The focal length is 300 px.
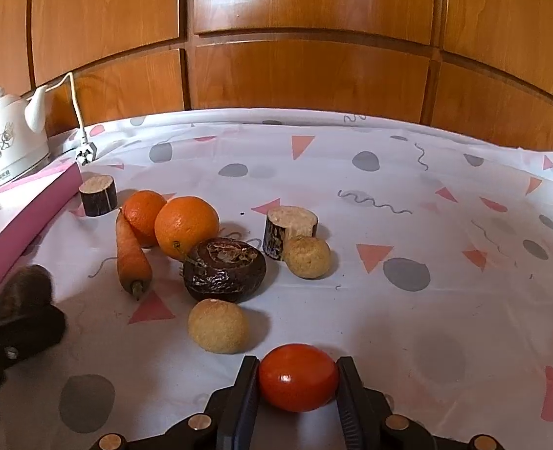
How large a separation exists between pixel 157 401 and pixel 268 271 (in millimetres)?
97

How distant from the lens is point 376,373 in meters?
0.115

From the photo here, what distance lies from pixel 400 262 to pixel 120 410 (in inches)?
7.02

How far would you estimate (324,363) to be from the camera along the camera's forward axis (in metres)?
0.100

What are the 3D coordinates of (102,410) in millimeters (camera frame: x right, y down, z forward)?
(-77, 74, 94)

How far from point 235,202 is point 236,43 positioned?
1.047 feet

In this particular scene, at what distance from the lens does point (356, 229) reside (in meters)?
0.217

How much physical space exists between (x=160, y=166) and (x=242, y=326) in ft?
0.854

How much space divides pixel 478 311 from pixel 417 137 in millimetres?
339

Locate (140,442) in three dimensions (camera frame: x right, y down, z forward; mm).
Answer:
(-41, 60, 63)

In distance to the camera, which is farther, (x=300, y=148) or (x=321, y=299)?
(x=300, y=148)

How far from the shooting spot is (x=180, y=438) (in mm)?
62

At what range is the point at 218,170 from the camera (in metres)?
0.311

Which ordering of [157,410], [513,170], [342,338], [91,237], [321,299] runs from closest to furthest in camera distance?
1. [157,410]
2. [342,338]
3. [321,299]
4. [91,237]
5. [513,170]

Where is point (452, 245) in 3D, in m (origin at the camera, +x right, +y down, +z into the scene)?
(0.133, 0.011, 0.201)

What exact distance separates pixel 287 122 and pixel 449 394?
42.0 centimetres

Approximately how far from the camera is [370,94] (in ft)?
1.405

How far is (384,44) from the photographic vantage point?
1.260 ft

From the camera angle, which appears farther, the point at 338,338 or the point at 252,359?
the point at 338,338

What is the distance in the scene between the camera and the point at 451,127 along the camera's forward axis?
1.401 ft

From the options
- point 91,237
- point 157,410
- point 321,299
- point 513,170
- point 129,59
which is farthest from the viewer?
point 129,59

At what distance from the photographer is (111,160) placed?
335 millimetres

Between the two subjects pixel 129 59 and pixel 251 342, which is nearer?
pixel 251 342
